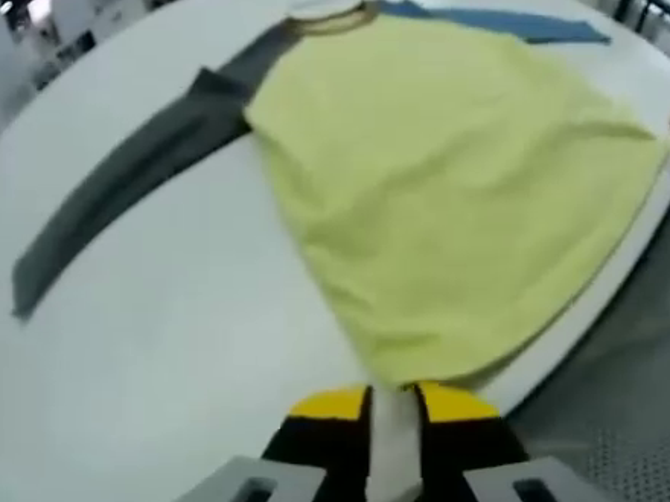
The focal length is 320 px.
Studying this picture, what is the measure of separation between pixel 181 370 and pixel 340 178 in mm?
152

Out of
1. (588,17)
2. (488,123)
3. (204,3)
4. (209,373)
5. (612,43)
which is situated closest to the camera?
(209,373)

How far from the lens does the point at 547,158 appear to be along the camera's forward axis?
19.8 centimetres

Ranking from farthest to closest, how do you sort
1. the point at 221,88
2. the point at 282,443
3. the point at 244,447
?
the point at 221,88
the point at 244,447
the point at 282,443

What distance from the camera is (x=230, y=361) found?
0.161 m

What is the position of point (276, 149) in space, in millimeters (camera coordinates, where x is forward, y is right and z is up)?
(225, -44, 73)

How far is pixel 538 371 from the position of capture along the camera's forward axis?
5.28 inches

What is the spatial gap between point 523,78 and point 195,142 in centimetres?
32.1

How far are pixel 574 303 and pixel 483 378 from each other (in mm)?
74

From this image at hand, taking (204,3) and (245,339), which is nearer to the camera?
(245,339)

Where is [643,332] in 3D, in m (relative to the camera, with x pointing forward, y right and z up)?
(0.136, 0.201, -0.056)

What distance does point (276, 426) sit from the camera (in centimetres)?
14.2

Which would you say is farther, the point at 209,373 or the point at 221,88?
the point at 221,88

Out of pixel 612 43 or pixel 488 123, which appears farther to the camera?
pixel 612 43

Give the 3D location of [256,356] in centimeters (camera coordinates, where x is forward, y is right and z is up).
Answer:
(16.1, -4.3, -5.5)

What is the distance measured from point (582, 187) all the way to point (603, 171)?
39mm

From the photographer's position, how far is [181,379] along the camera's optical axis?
159mm

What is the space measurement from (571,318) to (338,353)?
0.132m

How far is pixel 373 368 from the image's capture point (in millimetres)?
149

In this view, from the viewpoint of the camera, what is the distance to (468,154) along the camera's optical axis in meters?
0.206

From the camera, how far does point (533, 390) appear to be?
5.31 inches

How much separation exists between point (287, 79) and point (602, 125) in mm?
308

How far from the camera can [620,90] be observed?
0.251 m
